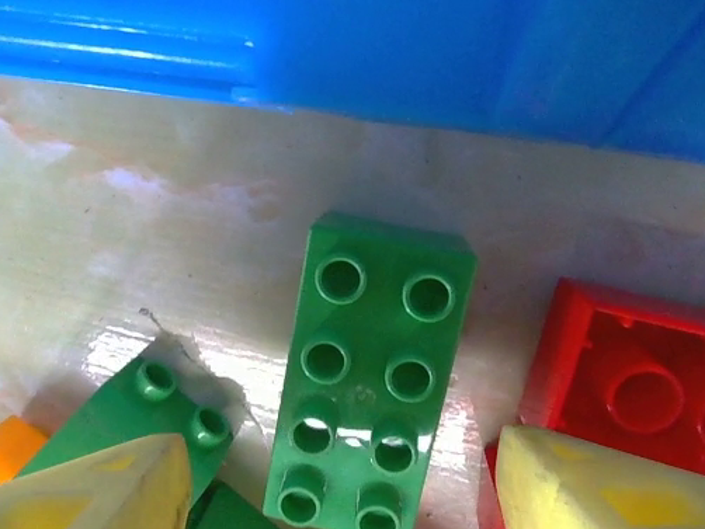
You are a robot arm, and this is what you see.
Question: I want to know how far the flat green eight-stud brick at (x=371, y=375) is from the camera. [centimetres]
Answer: about 10.6 centimetres

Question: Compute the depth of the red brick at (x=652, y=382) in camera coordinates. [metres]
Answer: about 0.103 metres

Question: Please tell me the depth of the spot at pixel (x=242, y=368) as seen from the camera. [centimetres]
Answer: about 13.0 centimetres

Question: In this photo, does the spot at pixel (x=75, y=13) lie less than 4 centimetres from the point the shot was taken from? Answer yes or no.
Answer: no

